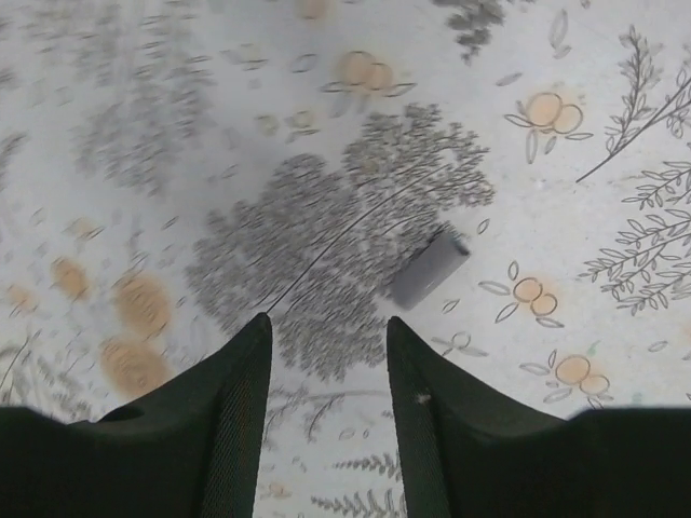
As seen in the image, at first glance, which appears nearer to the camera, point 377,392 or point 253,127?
point 253,127

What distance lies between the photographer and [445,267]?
168 millimetres

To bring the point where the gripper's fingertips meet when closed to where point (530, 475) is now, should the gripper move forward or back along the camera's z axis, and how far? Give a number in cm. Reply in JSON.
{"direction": "back", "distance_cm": 10.1}

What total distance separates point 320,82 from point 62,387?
217 millimetres

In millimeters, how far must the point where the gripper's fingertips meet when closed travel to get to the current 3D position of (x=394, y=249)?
39

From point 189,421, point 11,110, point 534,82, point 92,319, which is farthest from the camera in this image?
point 92,319

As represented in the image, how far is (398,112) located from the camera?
153 millimetres

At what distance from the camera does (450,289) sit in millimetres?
172

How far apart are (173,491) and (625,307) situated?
0.511 ft

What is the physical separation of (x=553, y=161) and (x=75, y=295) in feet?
0.702

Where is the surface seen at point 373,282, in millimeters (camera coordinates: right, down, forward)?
(10, 9, 178)

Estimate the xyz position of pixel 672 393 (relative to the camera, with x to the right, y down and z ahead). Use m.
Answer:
(0.117, 0.048, 0.166)

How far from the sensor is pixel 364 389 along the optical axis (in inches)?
7.81

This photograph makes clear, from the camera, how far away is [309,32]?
0.492 ft

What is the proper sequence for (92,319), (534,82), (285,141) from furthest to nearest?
1. (92,319)
2. (285,141)
3. (534,82)

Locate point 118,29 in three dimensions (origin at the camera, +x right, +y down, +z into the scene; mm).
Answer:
(-82, -83, 165)

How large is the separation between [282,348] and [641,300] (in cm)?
13.7

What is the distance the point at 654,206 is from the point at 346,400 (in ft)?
0.450

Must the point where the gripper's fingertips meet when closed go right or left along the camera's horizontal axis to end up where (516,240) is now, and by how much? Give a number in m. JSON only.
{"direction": "right", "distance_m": 0.063}

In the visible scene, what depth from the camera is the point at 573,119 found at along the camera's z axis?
0.141 metres

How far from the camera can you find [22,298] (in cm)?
23.0

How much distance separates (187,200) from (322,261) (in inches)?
2.35

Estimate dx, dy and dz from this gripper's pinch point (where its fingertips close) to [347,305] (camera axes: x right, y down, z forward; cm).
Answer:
(0.5, -0.2, 3.6)

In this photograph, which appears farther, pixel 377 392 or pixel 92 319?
pixel 92 319

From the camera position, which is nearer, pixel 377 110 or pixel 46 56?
pixel 377 110

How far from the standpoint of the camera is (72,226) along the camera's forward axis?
20.4 cm

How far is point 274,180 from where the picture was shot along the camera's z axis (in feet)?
0.565
